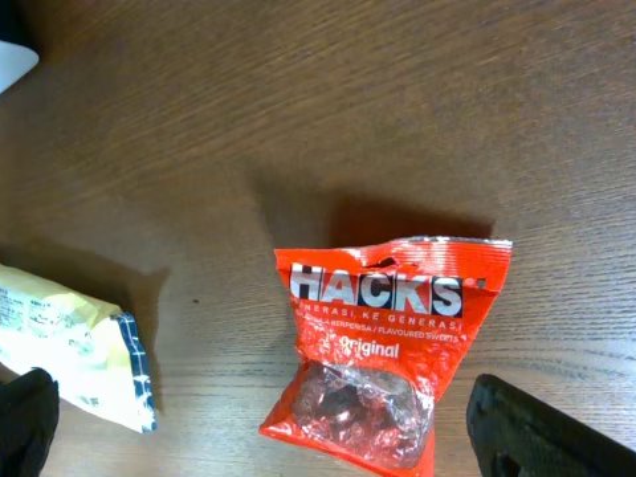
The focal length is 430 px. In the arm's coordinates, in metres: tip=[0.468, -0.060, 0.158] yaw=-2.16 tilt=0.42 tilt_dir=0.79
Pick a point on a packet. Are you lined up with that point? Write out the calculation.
Packet: pixel (54, 330)
Going straight down, the gripper lands at: (381, 207)
Offset right in the image ≈ -0.243 m
Offset up in the image ≈ -0.125 m
Image right, in the arm's axes = (cos(yaw), sin(yaw)) = (cos(-2.16), sin(-2.16)) = (-0.556, -0.831)
Image up, in the arm's axes = (-sin(yaw), cos(yaw)) = (0.831, -0.556)
Move = offset right × image right + offset up × image up = -0.243 × (-0.556, -0.831) + (-0.125) × (0.831, -0.556) = (0.031, 0.271) m
New position = tip + move = (0.468, -0.060) + (0.031, 0.271) = (0.499, 0.211) m
Distance to move = √(0.031² + 0.271²) = 0.273 m
Lined up (within 0.02 m)? 0.273 ≥ 0.02, so no
